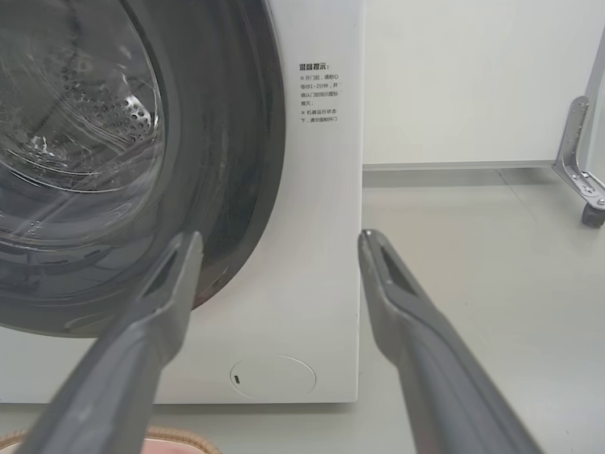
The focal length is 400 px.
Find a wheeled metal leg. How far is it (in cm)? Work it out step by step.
Position in the image: (597, 199)
Edge pixels: (567, 118), (592, 227)
Span in the image = √((592 − 567)² + (227 − 118)²) = 112 px
True span ≈ 24.8 cm
Depth = focal length × true span ÷ span in the image = 400 × 24.8 ÷ 112 = 88.6 cm
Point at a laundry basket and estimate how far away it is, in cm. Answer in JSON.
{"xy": [169, 443], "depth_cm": 37.7}
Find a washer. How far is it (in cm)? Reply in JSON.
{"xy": [69, 79], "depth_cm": 34.9}
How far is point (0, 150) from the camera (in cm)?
38.5
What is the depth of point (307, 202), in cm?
33.6
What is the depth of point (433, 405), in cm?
6.3
